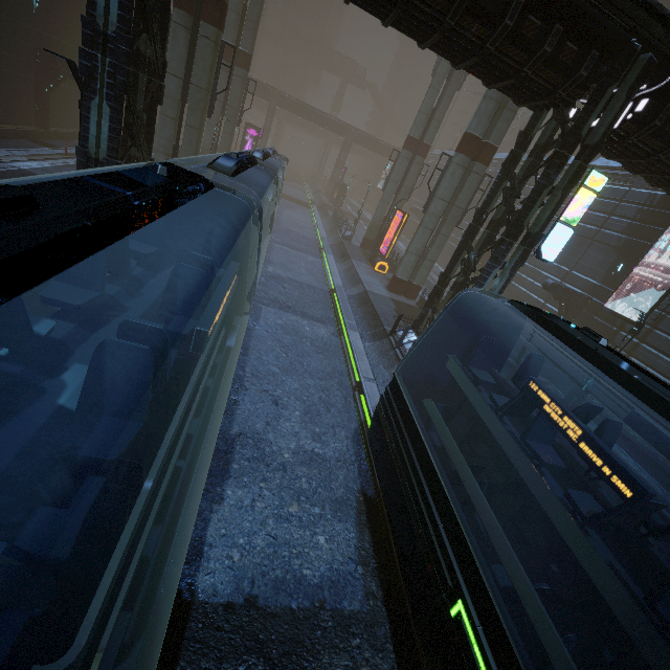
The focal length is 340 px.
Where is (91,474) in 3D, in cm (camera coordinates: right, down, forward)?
(-196, 113, 270)

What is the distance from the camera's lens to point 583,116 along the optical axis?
10.4 metres

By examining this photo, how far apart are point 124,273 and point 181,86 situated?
1697 centimetres

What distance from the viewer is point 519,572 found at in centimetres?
427

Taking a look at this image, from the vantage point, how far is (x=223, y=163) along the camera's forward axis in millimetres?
7793

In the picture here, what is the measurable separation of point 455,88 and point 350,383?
88.3 feet

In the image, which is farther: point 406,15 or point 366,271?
point 366,271

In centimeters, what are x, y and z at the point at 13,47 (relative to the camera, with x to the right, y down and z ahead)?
(-1997, -1783, 2078)

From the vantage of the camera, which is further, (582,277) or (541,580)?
(582,277)

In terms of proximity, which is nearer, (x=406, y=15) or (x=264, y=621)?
(x=264, y=621)

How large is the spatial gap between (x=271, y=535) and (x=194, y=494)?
190cm

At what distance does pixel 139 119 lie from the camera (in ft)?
33.8

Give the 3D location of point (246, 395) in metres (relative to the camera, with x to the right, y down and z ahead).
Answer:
(-2.80, 1.90, 10.59)

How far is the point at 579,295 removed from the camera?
73.4ft

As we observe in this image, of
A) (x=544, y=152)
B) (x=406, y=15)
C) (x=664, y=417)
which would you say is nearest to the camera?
(x=664, y=417)

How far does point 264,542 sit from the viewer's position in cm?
702

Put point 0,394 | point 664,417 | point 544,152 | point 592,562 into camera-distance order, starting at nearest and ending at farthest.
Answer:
point 0,394 → point 592,562 → point 664,417 → point 544,152

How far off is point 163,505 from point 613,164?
111ft

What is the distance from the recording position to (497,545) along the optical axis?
4.66 m

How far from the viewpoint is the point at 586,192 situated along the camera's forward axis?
1162 centimetres

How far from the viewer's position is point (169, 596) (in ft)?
18.7

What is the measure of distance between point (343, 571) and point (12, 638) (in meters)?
6.59

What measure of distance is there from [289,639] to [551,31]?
49.7ft
